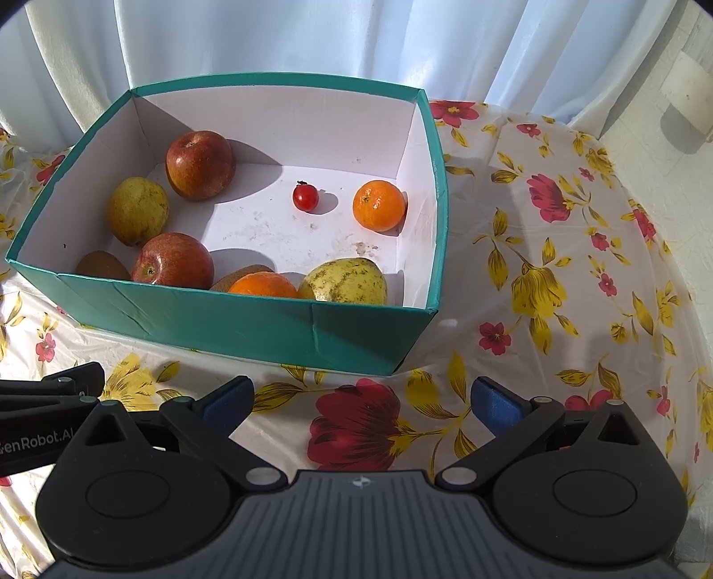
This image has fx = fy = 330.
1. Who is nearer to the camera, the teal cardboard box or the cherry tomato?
The teal cardboard box
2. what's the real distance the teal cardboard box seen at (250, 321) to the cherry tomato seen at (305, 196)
16.0cm
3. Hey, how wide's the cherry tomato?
2.6cm
